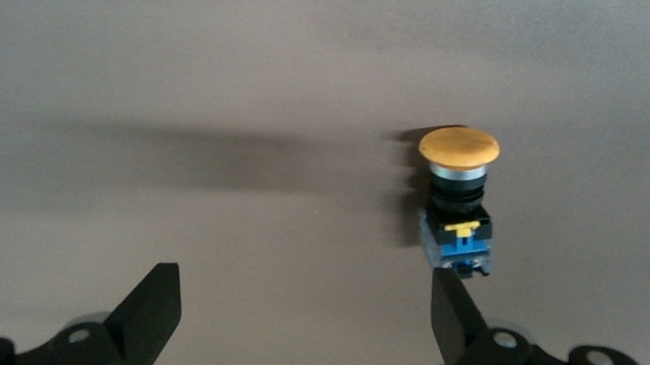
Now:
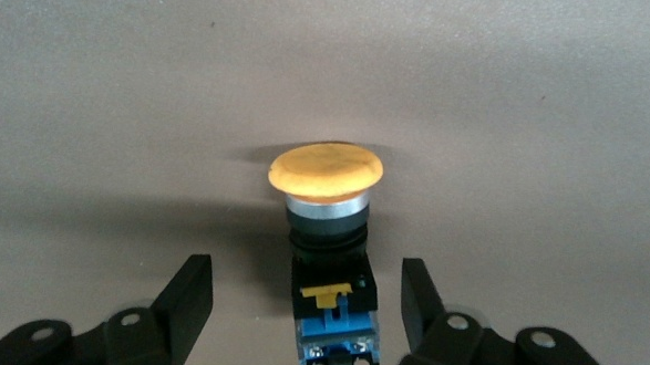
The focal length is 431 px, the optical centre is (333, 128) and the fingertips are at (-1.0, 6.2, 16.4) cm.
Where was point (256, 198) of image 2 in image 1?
[402, 164]
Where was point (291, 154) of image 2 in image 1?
[433, 135]
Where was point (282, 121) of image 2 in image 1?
[423, 112]
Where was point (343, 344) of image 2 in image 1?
[465, 261]
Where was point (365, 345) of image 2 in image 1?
[480, 262]
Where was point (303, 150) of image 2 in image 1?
[442, 133]
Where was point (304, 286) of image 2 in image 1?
[445, 223]
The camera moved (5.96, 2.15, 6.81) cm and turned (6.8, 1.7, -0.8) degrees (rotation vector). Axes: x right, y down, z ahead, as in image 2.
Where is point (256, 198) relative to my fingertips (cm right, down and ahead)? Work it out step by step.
In image 1: (402, 164)
Lens distortion: small
Without the rotation = (402, 164) rotated by (-6.8, -1.7, 0.8) degrees = (389, 217)
Shift in x = 389 - 256 = 133 px
Pixels from centre = 389 - 333 = 56 px
Depth = (focal length * move right - pixels from centre * move ahead) / shift = (431 * 5.96 - 56 * 6.81) / 133 = (2568.76 - 381.36) / 133 = 2187.4 / 133 = 16.4 cm
Right of the camera = (x - centre x) * depth / focal length = (256 - 333) * 16.4 / 431 = -2.9 cm
Down from the camera = (y - centre y) * depth / focal length = (198 - 128) * 16.4 / 431 = 2.7 cm
Offset = (right, down, depth) - fingertips = (-2.9, 2.7, 16.4) - (-1.0, 6.2, 16.4) = (-1.9, -3.5, 0.0) cm
Between the fingers? no
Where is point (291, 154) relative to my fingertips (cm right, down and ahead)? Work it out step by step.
In image 1: (433, 135)
Lens distortion: small
Without the rotation = (433, 135) rotated by (-6.8, -1.7, 0.8) degrees = (420, 188)
Shift in x = 420 - 291 = 129 px
Pixels from centre = 420 - 333 = 87 px
Depth = (focal length * move right - pixels from centre * move ahead) / shift = (431 * 5.96 - 87 * 6.81) / 129 = (2568.76 - 592.47) / 129 = 1976.29 / 129 = 15.3 cm
Right of the camera = (x - centre x) * depth / focal length = (291 - 333) * 15.3 / 431 = -1.5 cm
Down from the camera = (y - centre y) * depth / focal length = (154 - 128) * 15.3 / 431 = 0.9 cm
Offset = (right, down, depth) - fingertips = (-1.5, 0.9, 15.3) - (-1.0, 6.2, 16.4) = (-0.5, -5.3, -1.1) cm
Between the fingers? no
